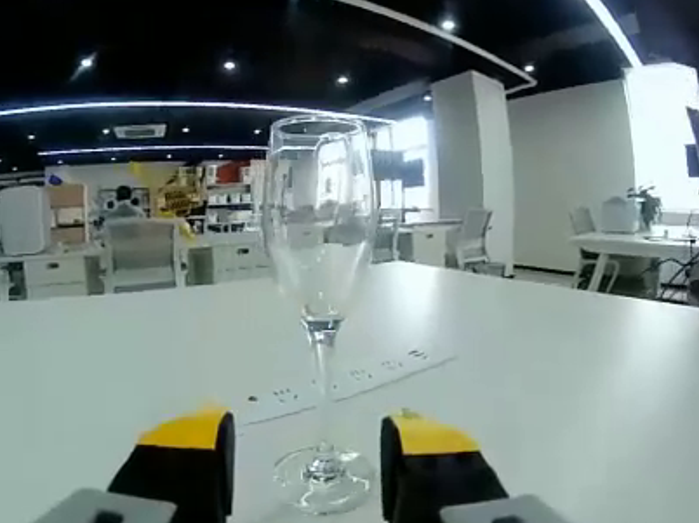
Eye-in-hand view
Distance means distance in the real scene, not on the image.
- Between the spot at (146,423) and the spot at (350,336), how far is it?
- 304 mm
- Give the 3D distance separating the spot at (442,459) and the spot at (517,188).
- 5766 mm
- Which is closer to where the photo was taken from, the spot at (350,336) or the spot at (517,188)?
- the spot at (350,336)
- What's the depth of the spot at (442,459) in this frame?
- 80 mm
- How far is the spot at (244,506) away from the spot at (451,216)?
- 4723 mm
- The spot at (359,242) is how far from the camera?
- 173 mm
